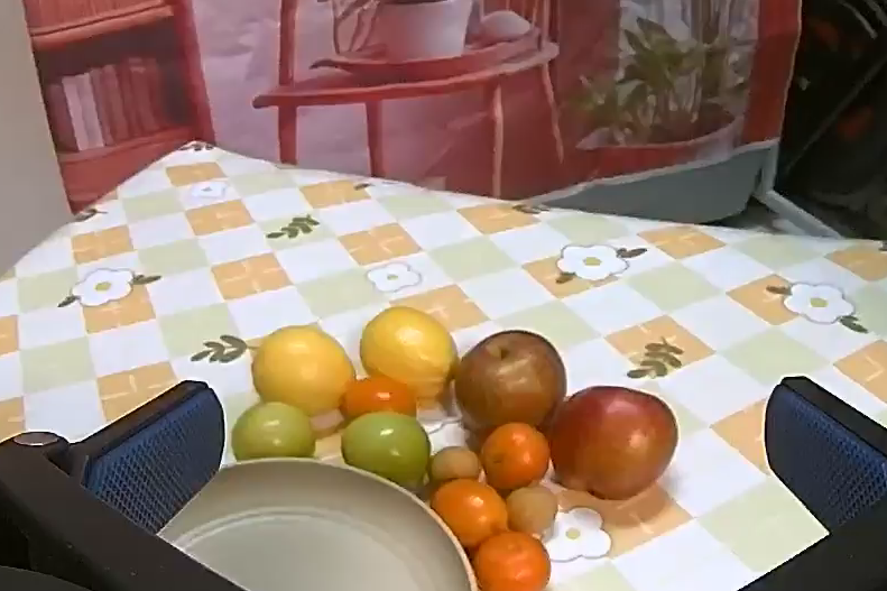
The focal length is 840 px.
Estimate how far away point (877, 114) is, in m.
1.424
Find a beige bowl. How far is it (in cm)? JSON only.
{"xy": [262, 508], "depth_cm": 41.4}
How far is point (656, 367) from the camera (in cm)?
53.8
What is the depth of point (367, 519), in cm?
40.9
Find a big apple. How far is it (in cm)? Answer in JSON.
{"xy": [615, 437], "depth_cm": 41.1}
